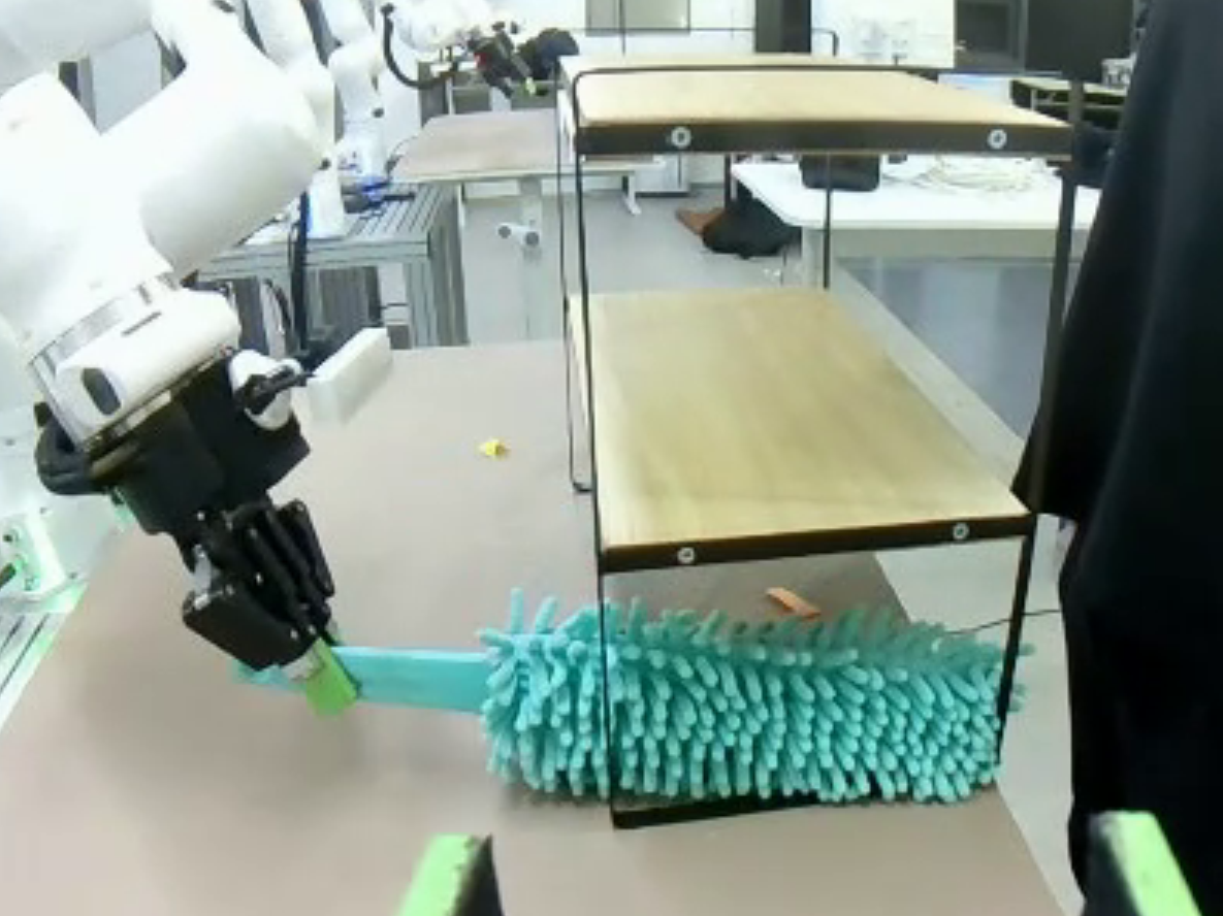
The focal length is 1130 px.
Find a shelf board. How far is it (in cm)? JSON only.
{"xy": [757, 425], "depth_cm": 60.3}
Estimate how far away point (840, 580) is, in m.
0.745
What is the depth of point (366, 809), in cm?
56.7
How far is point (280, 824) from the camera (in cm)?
56.0
